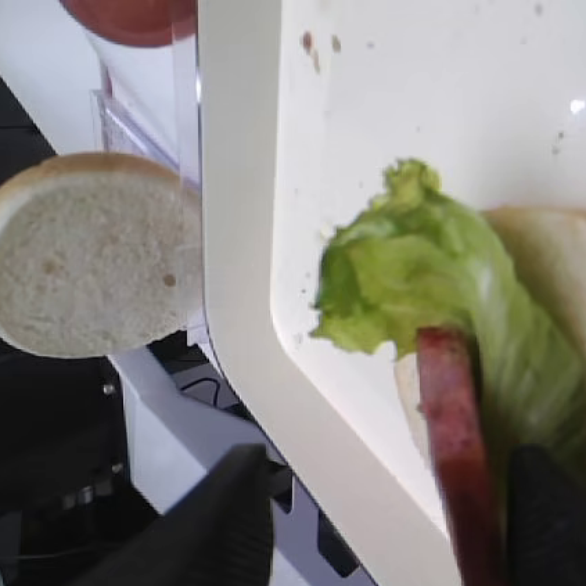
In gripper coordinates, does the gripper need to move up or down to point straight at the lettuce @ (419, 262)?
up

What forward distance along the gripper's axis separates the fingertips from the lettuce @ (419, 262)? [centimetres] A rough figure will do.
~2 cm

